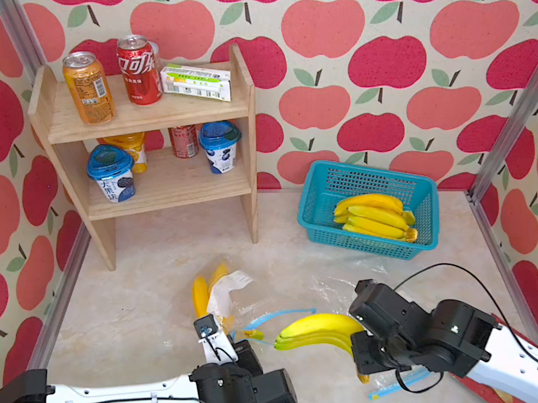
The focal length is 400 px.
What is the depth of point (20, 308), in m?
0.905
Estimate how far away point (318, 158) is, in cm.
117.9
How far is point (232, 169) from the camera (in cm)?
98.1
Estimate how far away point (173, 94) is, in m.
0.806
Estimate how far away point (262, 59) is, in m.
0.967
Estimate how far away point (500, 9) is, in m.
0.874
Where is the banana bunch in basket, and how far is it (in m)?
(384, 216), 1.043 m
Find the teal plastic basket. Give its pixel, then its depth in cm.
(369, 210), 104.5 cm
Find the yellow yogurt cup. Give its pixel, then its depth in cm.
(133, 143), 90.6 cm
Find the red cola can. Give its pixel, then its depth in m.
(142, 79), 0.747 m
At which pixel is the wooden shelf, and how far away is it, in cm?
(169, 183), 97.4 cm
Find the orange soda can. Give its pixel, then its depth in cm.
(86, 75), 66.8 cm
